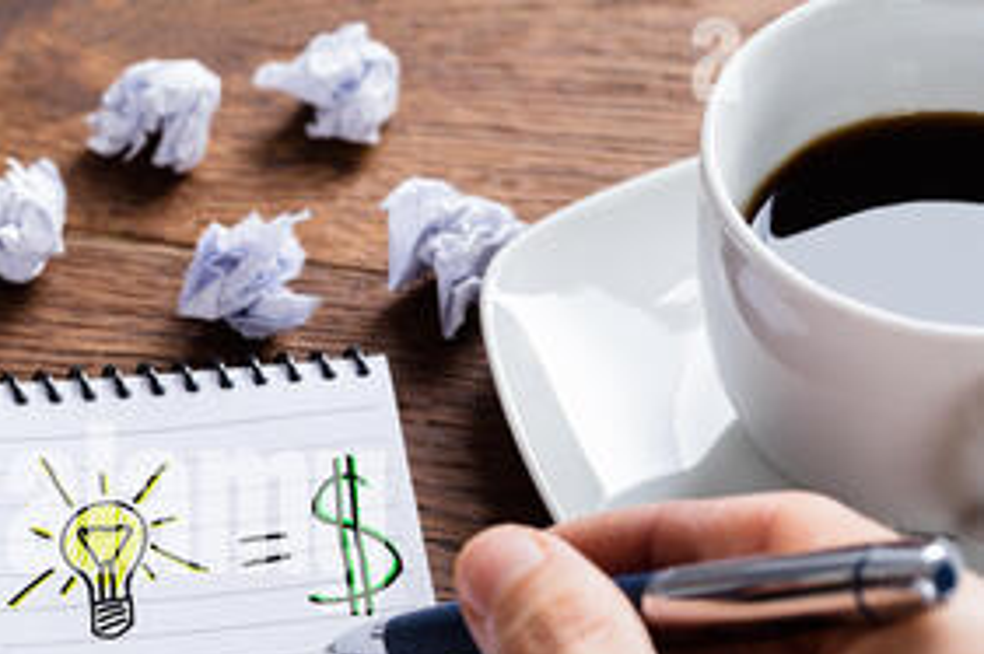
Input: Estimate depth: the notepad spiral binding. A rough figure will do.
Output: Depth: 64 centimeters.
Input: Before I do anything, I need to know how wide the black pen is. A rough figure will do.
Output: I'd put it at 1 centimeter.
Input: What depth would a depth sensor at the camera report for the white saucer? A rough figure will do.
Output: It's 64 centimeters away.
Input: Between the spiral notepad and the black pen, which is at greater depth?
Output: I'd go with the spiral notepad.
